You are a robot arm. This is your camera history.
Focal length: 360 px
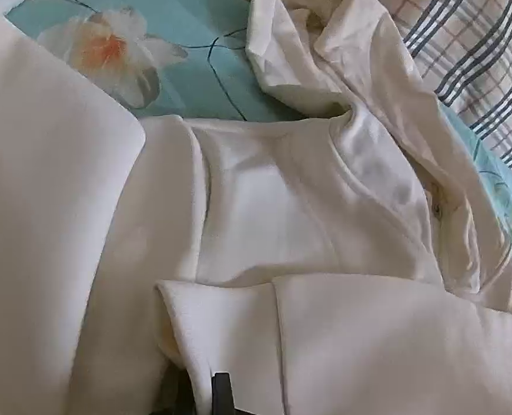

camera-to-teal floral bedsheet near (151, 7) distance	271 mm
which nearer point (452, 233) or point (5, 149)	point (5, 149)
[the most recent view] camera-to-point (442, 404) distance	163 mm
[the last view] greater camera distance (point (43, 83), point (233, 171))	point (233, 171)
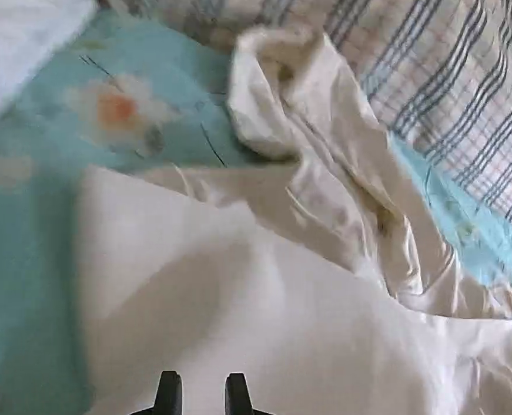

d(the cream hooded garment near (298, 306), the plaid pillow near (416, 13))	400 mm
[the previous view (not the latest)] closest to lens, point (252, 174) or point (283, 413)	point (283, 413)
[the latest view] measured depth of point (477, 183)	545 mm
